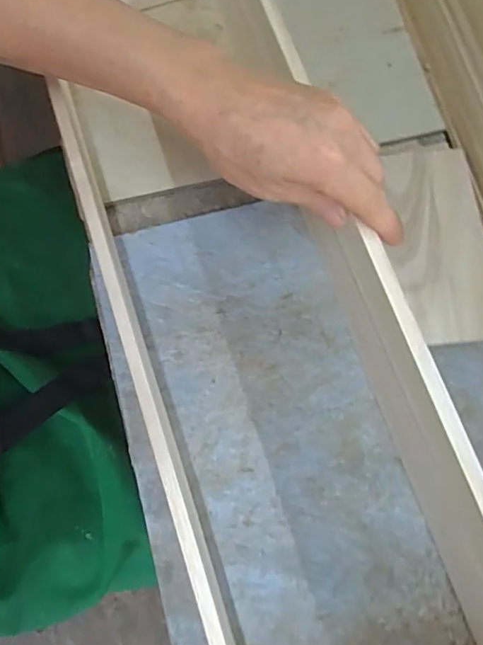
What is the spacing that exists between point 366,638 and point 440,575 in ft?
0.212

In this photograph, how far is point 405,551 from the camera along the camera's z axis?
0.372 m

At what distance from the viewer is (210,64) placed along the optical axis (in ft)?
0.870

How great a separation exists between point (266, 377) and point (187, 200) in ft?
0.515

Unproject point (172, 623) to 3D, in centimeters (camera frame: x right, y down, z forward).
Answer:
(-5.0, 19.8, 35.1)

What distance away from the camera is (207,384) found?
37.9 centimetres

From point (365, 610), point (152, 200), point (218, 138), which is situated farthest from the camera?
point (152, 200)

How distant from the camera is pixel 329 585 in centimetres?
36.4

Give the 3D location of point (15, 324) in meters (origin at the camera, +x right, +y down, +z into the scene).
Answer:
(-0.210, 0.000, 0.443)

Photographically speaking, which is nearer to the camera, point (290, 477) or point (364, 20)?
point (290, 477)

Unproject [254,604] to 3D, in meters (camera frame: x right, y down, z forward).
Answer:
(0.004, 0.186, 0.358)

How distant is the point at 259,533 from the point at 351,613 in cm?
7.6

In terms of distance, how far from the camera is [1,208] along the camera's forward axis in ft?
1.526

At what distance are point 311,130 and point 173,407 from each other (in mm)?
214

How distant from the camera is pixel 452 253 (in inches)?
15.49

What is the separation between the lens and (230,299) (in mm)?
392

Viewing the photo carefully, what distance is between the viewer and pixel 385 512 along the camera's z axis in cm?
37.5

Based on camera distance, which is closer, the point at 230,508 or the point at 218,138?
the point at 218,138

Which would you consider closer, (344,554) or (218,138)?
(218,138)

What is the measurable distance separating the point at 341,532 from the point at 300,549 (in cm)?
3.0

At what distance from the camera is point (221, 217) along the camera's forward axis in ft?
1.315

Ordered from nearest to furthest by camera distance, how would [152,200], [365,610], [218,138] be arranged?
[218,138], [365,610], [152,200]

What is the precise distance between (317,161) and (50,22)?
160 millimetres
